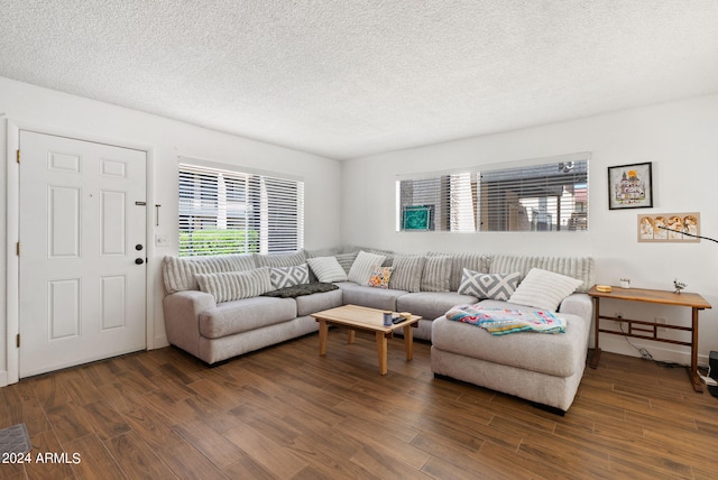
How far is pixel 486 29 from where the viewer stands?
79.4 inches

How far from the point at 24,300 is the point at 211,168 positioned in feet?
6.94

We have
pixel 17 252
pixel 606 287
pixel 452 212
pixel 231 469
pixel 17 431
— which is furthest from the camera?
pixel 452 212

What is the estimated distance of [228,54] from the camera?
7.56 feet

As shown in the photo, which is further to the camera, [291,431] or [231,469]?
[291,431]

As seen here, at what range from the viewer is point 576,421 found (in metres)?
2.11

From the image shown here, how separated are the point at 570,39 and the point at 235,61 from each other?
2253 millimetres

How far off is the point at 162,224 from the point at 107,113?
1155 millimetres

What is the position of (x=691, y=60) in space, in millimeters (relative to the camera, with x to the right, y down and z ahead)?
(2379, -1288, 2377)

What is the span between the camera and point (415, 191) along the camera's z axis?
4.92 meters

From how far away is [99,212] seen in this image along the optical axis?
3135 mm

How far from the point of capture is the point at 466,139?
4.38m

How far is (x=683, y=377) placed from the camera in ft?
9.10

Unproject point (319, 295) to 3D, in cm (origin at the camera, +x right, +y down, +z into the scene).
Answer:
(-48, 67, 402)

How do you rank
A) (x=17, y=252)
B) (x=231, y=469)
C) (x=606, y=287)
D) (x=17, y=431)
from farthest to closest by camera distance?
1. (x=606, y=287)
2. (x=17, y=252)
3. (x=17, y=431)
4. (x=231, y=469)

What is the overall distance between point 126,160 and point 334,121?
7.05ft

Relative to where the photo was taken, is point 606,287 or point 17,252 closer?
point 17,252

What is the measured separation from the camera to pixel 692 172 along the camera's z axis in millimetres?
3064

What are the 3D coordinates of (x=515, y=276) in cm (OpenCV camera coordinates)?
(169, 39, 360)

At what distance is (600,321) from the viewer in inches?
137

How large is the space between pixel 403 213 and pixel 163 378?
142 inches

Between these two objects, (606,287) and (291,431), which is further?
(606,287)

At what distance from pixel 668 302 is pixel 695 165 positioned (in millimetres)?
1394
